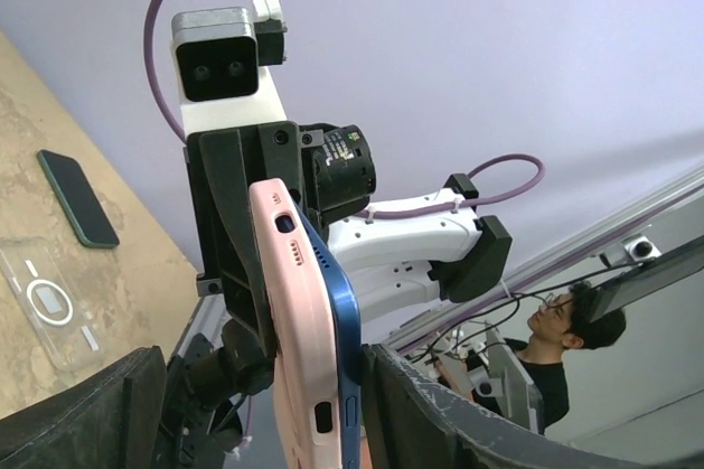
Is the pink case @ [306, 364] left or right of the robot hand? Answer: right
What distance is the dark blue phone @ [348, 335] from the robot's fingertips? Answer: 2.7 centimetres
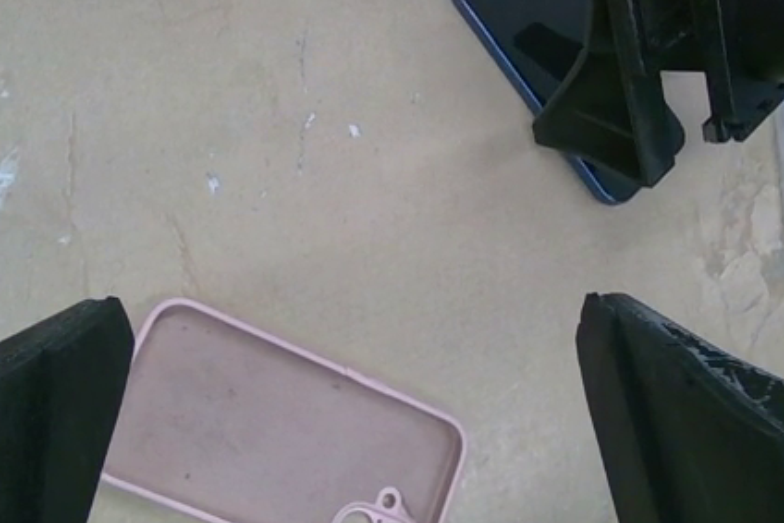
Is the pink case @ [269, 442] left or right of the robot hand? Answer: left
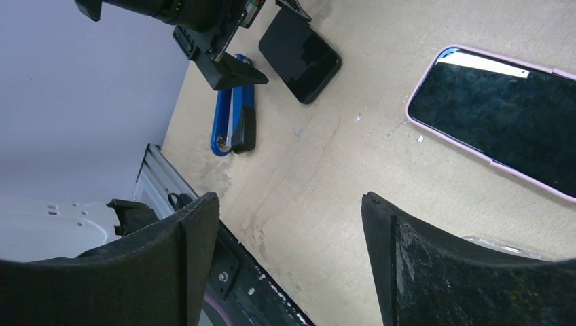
Is the pink case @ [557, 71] left or right of the robot hand? Answer: right
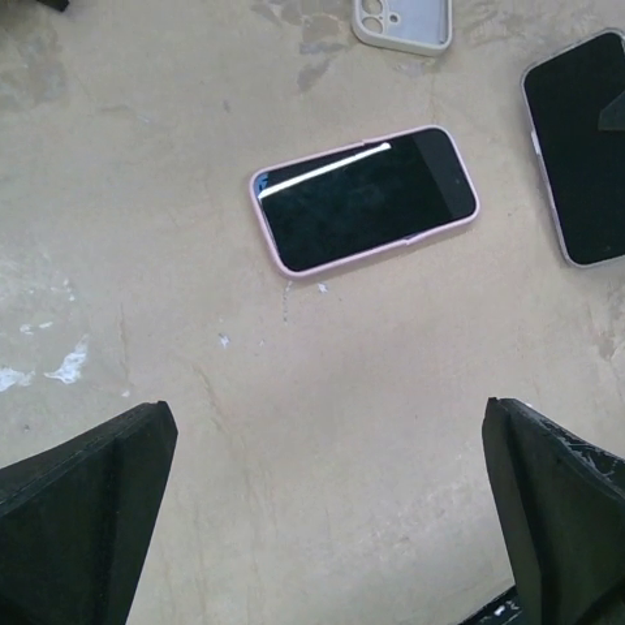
Is the phone @ [365, 198] left or right of the robot hand? Answer: right
